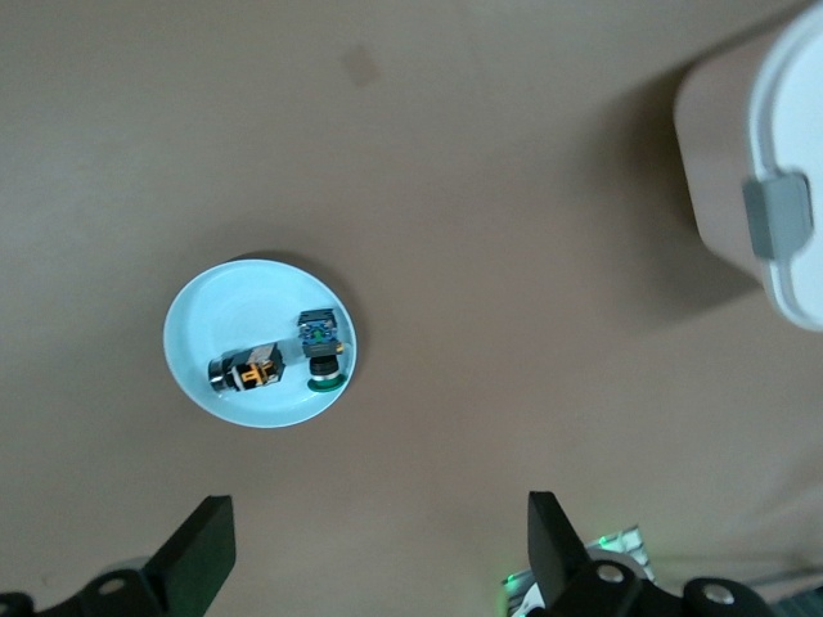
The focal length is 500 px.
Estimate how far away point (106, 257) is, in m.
0.46
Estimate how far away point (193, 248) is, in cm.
46.8
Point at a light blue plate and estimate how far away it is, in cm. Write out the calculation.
Location: (241, 305)
Opposite edges: (163, 343), (355, 343)
Size in pixels = 355 - 163 = 192 px
True size ~ 18.7 cm
Distance from the camera = focal length * true size / size in pixels = 500 * 18.7 / 192 = 48.7 cm
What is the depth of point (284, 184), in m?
0.45
